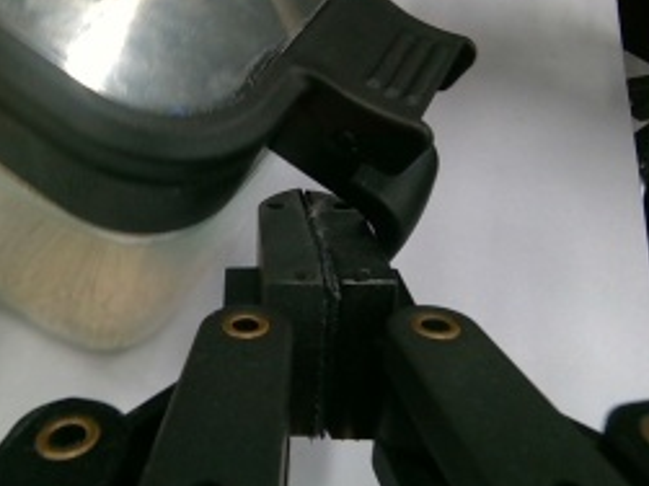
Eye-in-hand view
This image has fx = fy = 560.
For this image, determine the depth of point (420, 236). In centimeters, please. about 19 cm
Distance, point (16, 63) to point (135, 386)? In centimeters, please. about 9 cm
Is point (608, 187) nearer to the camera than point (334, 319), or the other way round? point (334, 319)
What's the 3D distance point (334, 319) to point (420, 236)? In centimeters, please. about 11 cm
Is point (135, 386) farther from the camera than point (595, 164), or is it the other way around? point (595, 164)
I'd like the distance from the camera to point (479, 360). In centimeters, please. about 7 cm
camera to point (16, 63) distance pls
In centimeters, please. about 6 cm
